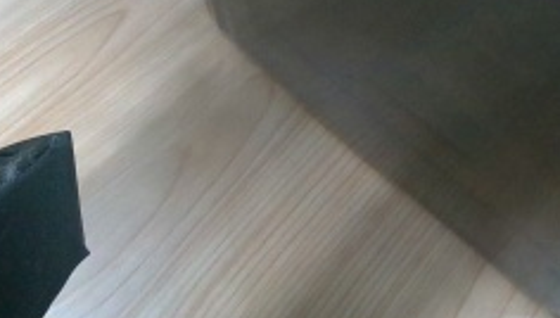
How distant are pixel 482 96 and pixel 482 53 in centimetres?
1.1

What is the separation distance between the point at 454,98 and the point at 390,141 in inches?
1.92

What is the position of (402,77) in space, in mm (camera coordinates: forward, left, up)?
(127, -30, 20)

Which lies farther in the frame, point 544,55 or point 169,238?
point 169,238

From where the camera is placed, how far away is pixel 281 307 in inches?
6.26

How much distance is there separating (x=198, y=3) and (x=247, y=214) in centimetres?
9.2

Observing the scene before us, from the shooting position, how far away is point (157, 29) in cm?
20.1

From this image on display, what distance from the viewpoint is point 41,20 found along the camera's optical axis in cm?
20.1

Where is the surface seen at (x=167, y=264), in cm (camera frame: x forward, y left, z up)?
(16.4, 3.6, -3.3)

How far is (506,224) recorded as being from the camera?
0.141m

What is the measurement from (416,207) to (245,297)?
0.207 feet

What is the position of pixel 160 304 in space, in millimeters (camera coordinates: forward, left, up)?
(159, 37, -45)

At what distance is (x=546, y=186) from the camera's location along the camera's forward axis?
11.0 centimetres

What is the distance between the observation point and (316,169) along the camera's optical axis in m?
0.177

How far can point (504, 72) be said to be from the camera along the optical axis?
0.313 ft

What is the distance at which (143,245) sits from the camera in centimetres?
16.6

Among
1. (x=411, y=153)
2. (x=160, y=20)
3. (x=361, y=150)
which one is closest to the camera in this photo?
(x=411, y=153)

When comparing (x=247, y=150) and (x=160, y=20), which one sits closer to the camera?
(x=247, y=150)

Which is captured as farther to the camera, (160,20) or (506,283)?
(160,20)

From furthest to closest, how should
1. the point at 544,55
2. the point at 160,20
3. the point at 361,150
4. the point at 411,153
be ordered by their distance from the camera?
the point at 160,20
the point at 361,150
the point at 411,153
the point at 544,55

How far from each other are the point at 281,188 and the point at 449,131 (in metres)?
0.065

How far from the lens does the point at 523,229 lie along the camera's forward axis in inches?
5.32
